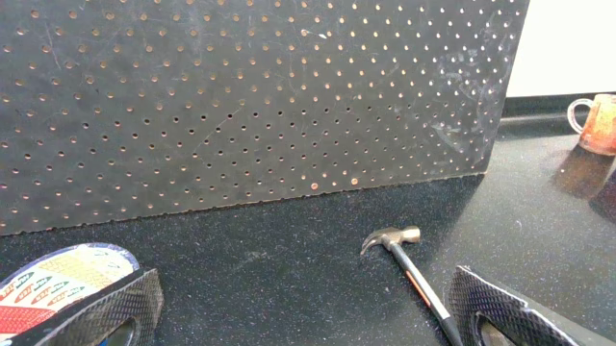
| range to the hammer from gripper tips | 22.7 cm |
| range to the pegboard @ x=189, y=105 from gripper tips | 24.6 cm |
